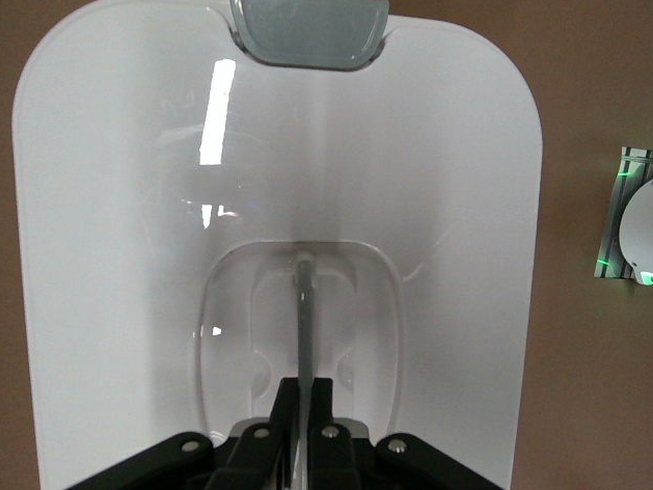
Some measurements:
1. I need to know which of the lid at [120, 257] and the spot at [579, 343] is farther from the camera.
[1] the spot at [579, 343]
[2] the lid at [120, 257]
1
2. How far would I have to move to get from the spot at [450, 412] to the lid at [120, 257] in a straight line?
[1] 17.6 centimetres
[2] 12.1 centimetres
1
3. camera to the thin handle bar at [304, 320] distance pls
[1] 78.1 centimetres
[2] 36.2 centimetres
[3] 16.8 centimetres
3
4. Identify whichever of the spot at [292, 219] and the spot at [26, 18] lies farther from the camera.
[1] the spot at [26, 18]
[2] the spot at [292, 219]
1
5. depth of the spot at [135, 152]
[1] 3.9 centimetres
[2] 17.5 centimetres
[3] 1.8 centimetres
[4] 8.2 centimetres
2
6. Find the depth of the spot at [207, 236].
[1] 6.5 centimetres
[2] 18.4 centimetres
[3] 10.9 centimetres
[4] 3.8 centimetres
2
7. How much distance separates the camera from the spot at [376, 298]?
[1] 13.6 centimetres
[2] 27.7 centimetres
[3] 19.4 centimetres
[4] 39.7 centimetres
3
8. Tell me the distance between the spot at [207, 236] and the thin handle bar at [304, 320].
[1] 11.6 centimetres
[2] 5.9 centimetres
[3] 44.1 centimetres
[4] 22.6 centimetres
2
